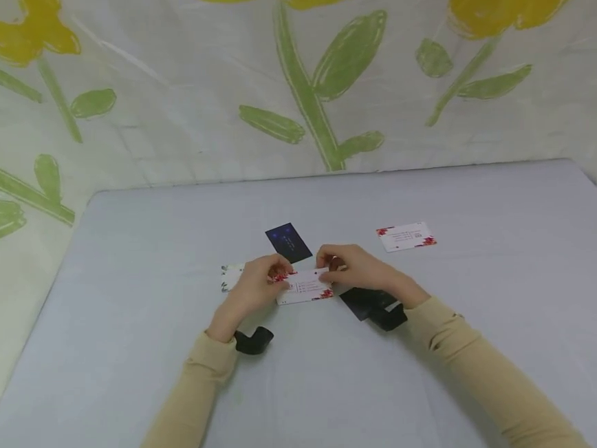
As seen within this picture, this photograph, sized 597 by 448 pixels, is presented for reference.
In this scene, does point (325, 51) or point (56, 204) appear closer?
point (325, 51)

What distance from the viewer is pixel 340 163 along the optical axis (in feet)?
2.123

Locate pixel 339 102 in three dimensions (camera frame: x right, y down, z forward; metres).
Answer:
(0.062, -0.209, 0.512)

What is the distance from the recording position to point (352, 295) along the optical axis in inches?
20.82

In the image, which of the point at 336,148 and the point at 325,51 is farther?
the point at 336,148

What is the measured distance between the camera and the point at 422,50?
0.452m

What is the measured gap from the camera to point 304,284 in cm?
51.6

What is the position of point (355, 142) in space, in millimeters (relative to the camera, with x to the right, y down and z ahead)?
(100, -161, 592)

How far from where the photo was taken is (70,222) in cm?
59.9

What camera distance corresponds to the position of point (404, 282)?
0.440 metres

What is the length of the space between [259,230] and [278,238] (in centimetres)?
4.0

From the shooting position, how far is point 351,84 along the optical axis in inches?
18.98

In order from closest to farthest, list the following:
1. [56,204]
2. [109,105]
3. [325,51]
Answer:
1. [325,51]
2. [109,105]
3. [56,204]

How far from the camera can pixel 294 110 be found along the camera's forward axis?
0.526m

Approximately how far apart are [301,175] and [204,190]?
20.7 centimetres

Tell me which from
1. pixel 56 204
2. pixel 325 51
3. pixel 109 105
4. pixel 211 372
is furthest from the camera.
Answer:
pixel 56 204

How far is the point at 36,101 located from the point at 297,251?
0.491 metres

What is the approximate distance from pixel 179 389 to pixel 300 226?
1.160ft

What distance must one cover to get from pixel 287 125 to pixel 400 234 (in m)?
0.288

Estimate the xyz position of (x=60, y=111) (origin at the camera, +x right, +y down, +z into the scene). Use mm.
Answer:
(-381, -200, 487)

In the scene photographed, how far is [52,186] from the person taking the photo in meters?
0.561

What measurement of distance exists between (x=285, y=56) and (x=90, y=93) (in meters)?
0.300

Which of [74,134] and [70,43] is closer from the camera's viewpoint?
[70,43]
